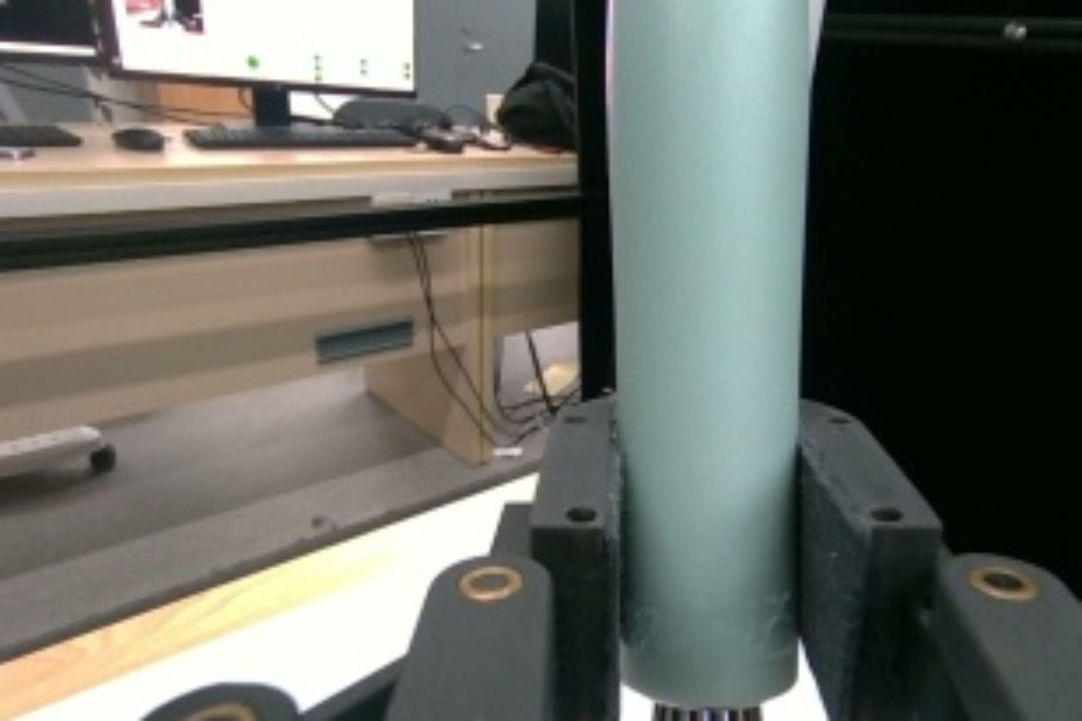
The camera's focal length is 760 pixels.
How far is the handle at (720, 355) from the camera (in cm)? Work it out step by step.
Real size ~ 2.3 cm
Endpoints: (618, 355), (800, 355)
Size in pixels = 800 - 618 = 182 px
Distance from the camera = focal length * real size / size in pixels = 760 * 2.3 / 182 = 9.6 cm
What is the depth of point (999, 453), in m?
1.124
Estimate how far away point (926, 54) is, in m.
1.095
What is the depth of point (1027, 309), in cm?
105.5
